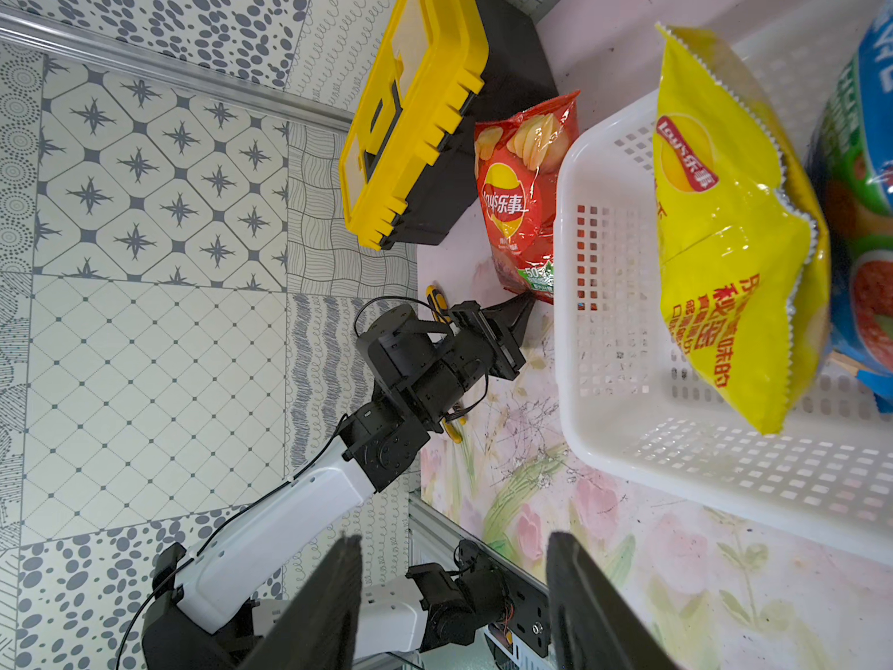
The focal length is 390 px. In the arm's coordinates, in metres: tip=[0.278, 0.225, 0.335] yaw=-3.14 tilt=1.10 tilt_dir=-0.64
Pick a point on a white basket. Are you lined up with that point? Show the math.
White basket: at (880, 485)
Going straight down, the gripper lands at: (838, 448)
Offset right in the picture ≈ 0.024 m
Offset up in the picture ≈ -0.013 m
Picture right, in the arm's axes = (cos(yaw), sin(yaw)) = (cos(-3.14), sin(-3.14)) = (-1.000, -0.002)
Picture up, in the arm's axes = (-sin(yaw), cos(yaw)) = (0.002, -1.000)
Move = offset right × picture right + offset up × picture up = 0.024 × (-1.000, -0.002) + (-0.013) × (0.002, -1.000) = (-0.024, 0.013) m
Target = tip + move = (0.278, 0.225) + (-0.024, 0.013) = (0.254, 0.238) m
Length of the move = √((-0.024)² + 0.013²) = 0.027 m
Lined up (within 0.02 m)? 0.027 ≥ 0.02, so no
